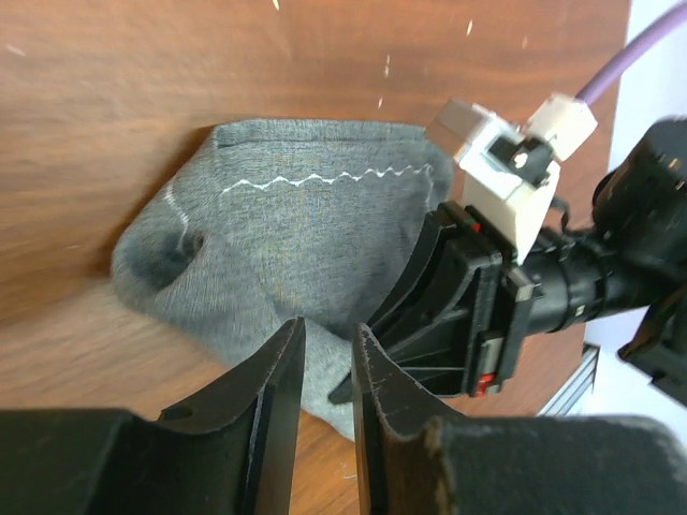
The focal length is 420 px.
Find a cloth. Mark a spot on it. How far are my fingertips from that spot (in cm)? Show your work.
Where the fingertips would meet: pixel (327, 330), depth ≈ 14.8 cm
Cloth: pixel (290, 219), depth ≈ 22.4 cm
Ahead = object depth − fingertip depth = 22.4 − 14.8 = 7.6 cm
Right of the fingertips ≈ -2.4 cm
Down from the fingertips ≈ -4.7 cm
Distance = √(ahead² + right² + down²) = √(7.6² + (-2.4)² + (-4.7)²) = 9.3 cm
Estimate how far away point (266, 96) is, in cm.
20.9
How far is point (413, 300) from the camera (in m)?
0.246
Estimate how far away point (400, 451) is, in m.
0.044
